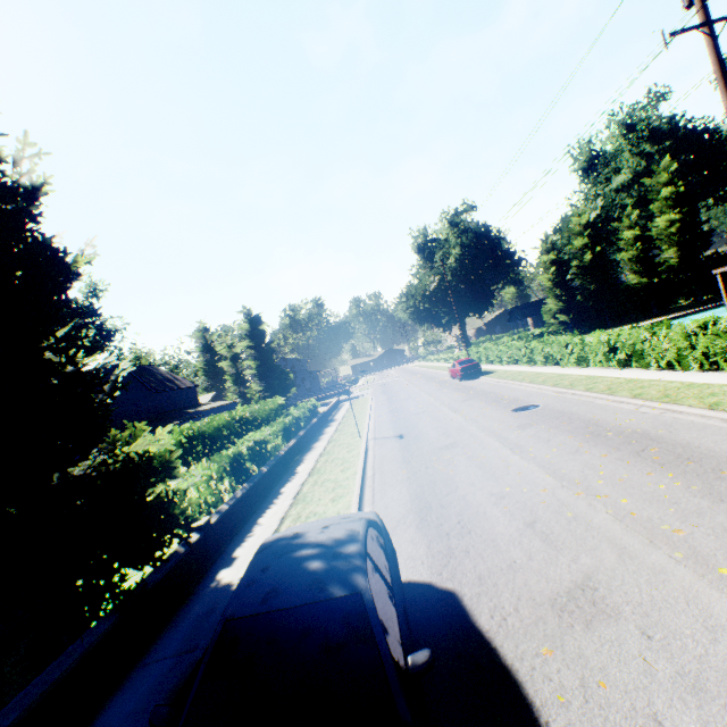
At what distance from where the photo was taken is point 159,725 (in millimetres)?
2715

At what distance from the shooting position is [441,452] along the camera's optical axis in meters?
11.9

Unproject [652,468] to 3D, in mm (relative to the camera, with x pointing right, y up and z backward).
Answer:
(5598, -2035, -7039)

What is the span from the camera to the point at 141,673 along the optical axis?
5.17m

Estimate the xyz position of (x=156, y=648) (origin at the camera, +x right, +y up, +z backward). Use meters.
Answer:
(-3.22, -4.42, -5.65)

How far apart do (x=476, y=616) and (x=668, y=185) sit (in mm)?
54762

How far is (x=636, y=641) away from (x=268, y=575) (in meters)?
3.79

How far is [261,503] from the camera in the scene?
11508 millimetres

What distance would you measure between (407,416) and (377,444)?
17.1 ft

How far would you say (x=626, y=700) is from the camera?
3.18 m

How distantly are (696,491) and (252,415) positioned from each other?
20620mm

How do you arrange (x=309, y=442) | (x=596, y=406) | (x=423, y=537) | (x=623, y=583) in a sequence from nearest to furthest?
1. (x=623, y=583)
2. (x=423, y=537)
3. (x=596, y=406)
4. (x=309, y=442)

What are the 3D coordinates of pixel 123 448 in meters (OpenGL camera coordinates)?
(-5.27, -1.86, -7.97)

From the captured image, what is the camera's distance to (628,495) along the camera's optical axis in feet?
20.8

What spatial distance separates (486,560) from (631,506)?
2.63 metres

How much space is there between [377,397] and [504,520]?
29.6 m

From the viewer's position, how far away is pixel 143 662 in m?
5.38

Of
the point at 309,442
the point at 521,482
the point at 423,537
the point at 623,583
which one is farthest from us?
the point at 309,442

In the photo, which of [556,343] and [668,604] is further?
[556,343]

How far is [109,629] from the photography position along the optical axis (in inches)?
211

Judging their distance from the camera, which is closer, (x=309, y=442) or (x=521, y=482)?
(x=521, y=482)

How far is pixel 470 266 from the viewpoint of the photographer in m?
54.1

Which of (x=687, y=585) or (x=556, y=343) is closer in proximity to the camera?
(x=687, y=585)
